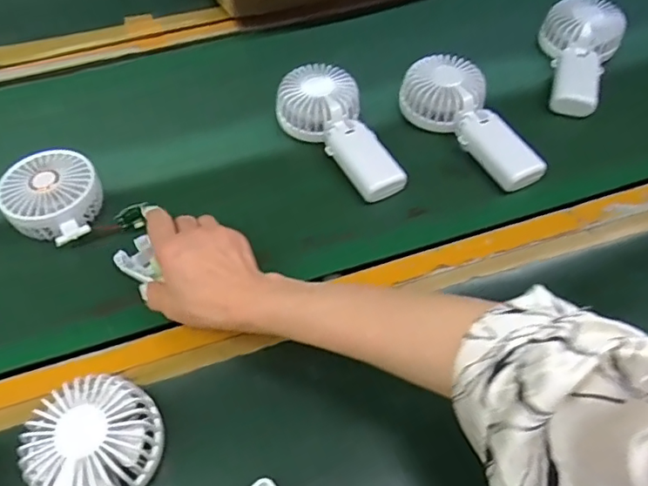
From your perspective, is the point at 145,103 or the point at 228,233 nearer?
the point at 228,233

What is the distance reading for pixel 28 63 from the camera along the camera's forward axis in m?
0.68

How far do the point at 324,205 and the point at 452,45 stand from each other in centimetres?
95.5

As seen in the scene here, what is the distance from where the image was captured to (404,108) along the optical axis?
60.1 cm

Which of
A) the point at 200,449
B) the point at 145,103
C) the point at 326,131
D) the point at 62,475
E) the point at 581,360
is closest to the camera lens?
the point at 581,360

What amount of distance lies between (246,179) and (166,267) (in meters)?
0.22

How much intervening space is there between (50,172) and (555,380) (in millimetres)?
454

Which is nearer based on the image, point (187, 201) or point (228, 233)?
point (228, 233)

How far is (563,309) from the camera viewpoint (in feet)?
1.00

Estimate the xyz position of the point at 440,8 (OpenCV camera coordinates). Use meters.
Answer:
(0.274, -0.556, 1.288)

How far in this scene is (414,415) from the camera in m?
0.39

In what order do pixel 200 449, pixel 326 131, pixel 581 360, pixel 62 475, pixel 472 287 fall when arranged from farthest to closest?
pixel 326 131, pixel 472 287, pixel 200 449, pixel 62 475, pixel 581 360

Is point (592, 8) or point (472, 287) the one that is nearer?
point (472, 287)

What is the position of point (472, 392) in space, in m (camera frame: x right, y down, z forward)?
(0.079, 0.079, 0.289)

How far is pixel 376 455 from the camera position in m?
0.39

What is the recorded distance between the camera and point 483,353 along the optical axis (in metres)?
0.29

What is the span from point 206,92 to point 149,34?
0.435 ft

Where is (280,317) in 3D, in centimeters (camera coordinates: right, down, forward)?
(-3.0, 5.0, 35.7)

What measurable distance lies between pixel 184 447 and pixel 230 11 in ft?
1.86

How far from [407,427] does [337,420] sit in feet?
0.17

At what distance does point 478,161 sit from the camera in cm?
55.7

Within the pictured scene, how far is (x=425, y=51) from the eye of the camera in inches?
51.83

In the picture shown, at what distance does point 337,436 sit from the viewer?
39.8 cm
